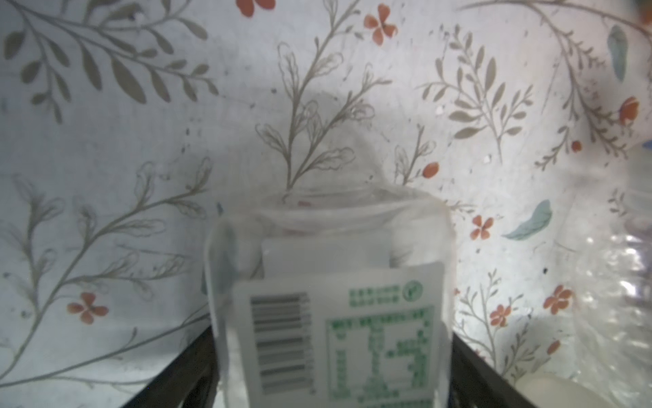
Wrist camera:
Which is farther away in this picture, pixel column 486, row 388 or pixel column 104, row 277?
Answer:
Pixel column 104, row 277 is the more distant one.
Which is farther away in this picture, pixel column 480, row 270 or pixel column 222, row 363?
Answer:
Pixel column 480, row 270 is the more distant one.
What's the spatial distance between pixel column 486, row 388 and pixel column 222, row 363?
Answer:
I get 76 mm.
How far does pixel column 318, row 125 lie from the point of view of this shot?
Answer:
Depth: 88 mm.
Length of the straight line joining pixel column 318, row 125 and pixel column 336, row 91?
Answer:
The distance is about 14 mm.
